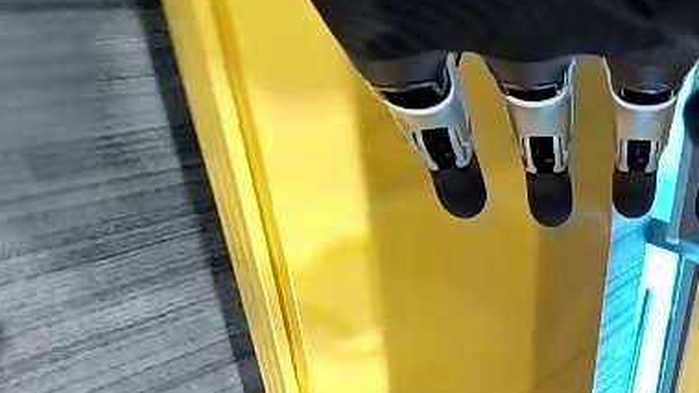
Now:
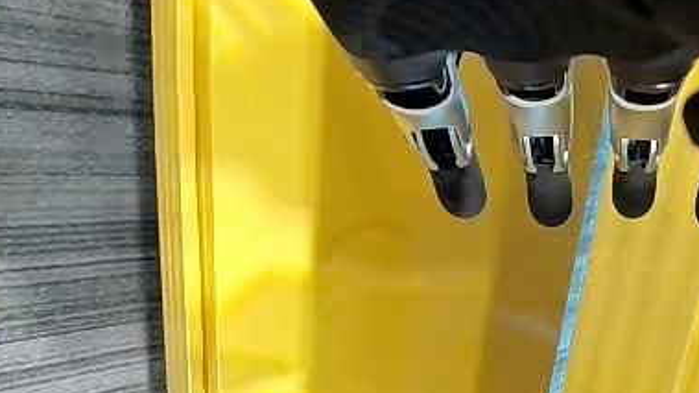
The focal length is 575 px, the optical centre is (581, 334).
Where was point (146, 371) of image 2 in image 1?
[213, 285]
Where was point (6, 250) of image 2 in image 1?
[46, 168]
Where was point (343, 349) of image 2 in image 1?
[404, 243]
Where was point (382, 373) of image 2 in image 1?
[445, 266]
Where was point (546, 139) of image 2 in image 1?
on the gripper
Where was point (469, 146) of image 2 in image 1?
on the gripper
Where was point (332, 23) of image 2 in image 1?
on the gripper
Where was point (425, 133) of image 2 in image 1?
on the gripper
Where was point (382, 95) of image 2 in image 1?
on the gripper
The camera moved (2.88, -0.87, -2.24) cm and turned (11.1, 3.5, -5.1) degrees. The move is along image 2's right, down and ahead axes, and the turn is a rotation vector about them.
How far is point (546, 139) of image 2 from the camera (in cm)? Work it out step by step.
Same point in image 1: it moves with the camera, so can't triangulate
Depth ≈ 14.3 cm
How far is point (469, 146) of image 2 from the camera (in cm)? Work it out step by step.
Same point in image 1: it moves with the camera, so can't triangulate
Depth ≈ 14.4 cm
